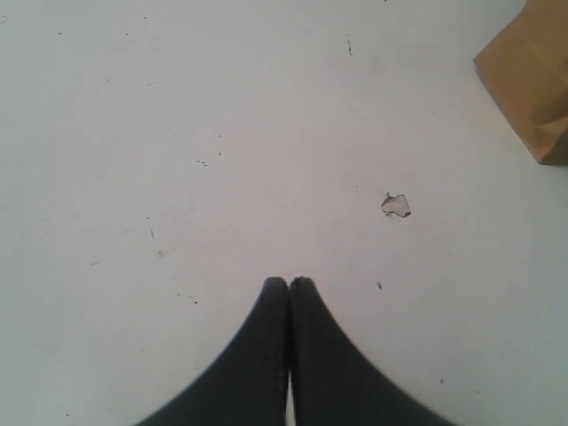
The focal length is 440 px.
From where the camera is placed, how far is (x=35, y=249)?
0.831 ft

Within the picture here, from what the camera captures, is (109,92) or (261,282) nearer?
(261,282)

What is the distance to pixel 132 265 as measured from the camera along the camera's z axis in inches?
9.95

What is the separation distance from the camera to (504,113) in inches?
15.68

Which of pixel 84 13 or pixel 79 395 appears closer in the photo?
pixel 79 395

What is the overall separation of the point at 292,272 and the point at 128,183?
0.415 ft

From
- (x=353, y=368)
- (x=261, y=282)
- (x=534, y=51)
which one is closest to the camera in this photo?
(x=353, y=368)

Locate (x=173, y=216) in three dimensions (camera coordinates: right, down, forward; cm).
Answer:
(-7.0, 1.5, 28.0)

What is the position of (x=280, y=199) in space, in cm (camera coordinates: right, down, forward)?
(-0.2, 0.4, 30.0)

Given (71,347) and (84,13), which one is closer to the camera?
(71,347)

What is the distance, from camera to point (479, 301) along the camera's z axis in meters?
0.264

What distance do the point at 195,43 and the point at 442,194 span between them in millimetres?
268

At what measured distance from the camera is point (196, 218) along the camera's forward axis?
0.280 m

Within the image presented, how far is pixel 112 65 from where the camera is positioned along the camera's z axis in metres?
0.383

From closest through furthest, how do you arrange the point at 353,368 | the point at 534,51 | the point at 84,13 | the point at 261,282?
the point at 353,368
the point at 261,282
the point at 534,51
the point at 84,13

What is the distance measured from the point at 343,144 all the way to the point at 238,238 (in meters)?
0.126

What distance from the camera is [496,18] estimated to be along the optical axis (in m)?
0.537

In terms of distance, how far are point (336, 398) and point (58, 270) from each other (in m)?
0.225

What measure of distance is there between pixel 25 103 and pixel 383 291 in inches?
11.64

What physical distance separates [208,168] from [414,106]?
20.1cm

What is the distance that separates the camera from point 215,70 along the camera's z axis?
397 mm

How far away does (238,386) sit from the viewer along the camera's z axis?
0.226ft

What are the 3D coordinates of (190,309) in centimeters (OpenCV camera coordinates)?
(-5.0, 6.3, 23.9)
